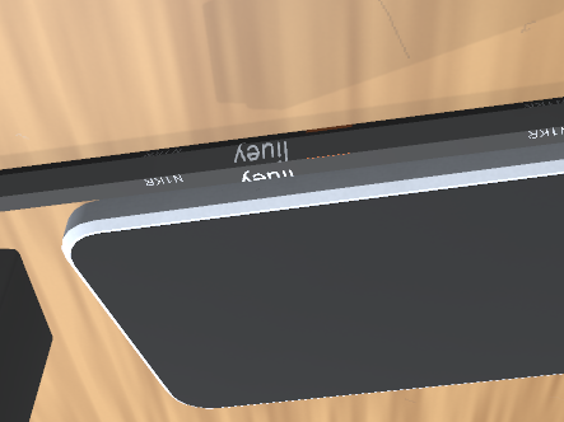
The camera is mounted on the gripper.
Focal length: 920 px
- depth reading for the phone: 17.7 centimetres
- the pencil separation from fingertips: 3.1 centimetres
- the phone L/R of the jaws: Right
- the spot at [385, 190] lateral offset from the gripper axis: Right: 0.5 centimetres
- the spot at [559, 313] along-axis offset from fingertips: 2.8 centimetres
- the spot at [559, 313] left/right of gripper: Right
- the spot at [385, 190] distance to camera: 16.3 centimetres
